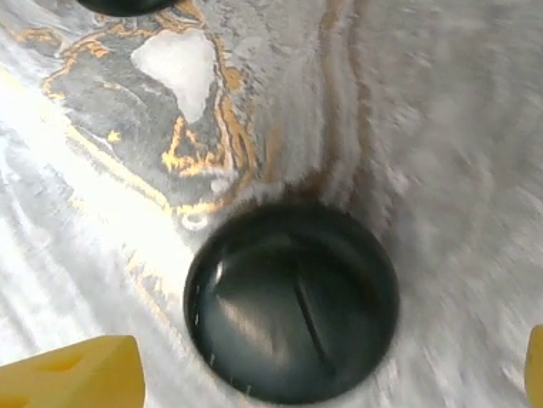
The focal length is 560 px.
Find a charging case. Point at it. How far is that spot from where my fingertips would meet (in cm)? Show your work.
Where the fingertips would meet: at (333, 355), depth ~ 9.4 cm
Charging case: at (291, 301), depth ~ 11.8 cm
Ahead = object depth - fingertip depth = 11.8 - 9.4 = 2.4 cm
Right of the fingertips ~ -0.9 cm
Down from the fingertips ~ -0.2 cm
Straight-line distance = sqrt(ahead**2 + right**2 + down**2) = sqrt(2.4**2 + (-0.9)**2 + (-0.2)**2) = 2.6 cm
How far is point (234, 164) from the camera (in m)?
0.134
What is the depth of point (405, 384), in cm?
14.3
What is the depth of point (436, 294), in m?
0.138
